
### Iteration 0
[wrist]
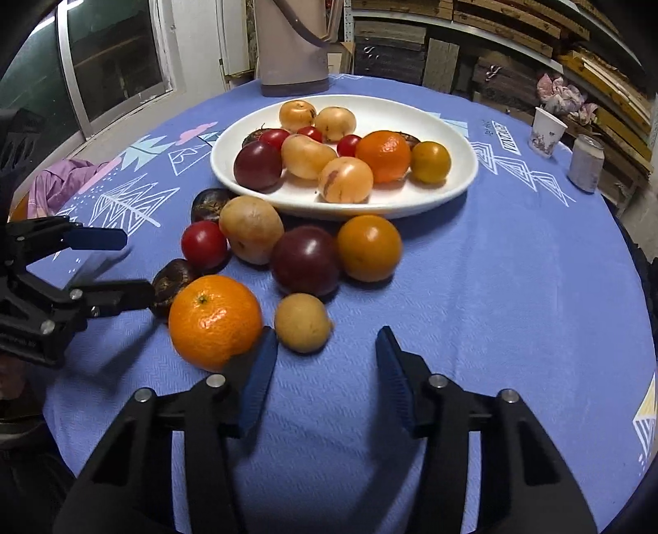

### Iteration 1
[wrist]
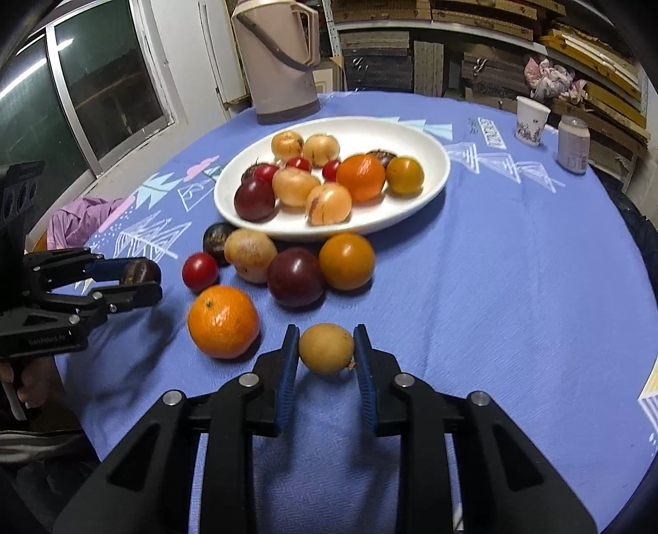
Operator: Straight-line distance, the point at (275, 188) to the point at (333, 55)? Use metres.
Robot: around 1.434 m
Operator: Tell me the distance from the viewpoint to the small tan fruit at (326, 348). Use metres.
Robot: around 0.108 m
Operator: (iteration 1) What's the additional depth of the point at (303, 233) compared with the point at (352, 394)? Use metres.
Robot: around 0.043 m
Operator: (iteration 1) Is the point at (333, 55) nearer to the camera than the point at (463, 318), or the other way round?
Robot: the point at (463, 318)
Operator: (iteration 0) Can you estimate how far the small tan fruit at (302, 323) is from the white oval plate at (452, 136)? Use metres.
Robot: around 0.250 m
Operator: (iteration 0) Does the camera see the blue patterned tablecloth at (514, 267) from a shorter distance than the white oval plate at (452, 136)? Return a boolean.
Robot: true
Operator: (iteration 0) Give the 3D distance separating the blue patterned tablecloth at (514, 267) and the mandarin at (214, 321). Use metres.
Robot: around 0.199 m
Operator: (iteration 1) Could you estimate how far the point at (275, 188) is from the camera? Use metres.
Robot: around 0.220 m
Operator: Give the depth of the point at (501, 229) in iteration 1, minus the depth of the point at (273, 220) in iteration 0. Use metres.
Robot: 0.052 m
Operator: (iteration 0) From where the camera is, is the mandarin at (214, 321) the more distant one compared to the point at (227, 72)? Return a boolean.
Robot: false
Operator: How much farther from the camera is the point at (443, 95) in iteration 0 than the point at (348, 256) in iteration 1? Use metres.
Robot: 0.306 m
